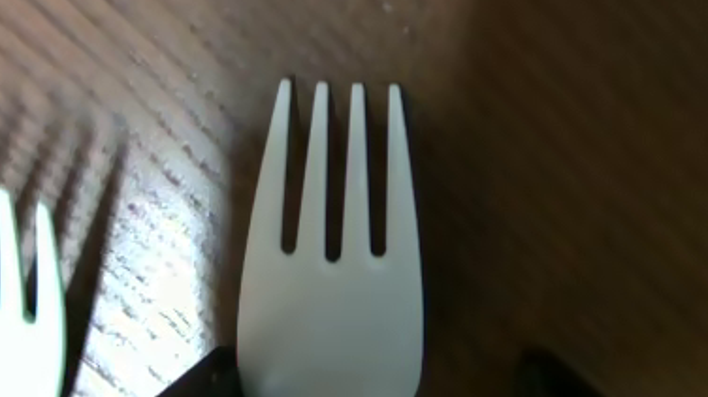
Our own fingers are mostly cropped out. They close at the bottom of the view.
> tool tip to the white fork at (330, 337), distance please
Close to 1.2 cm.
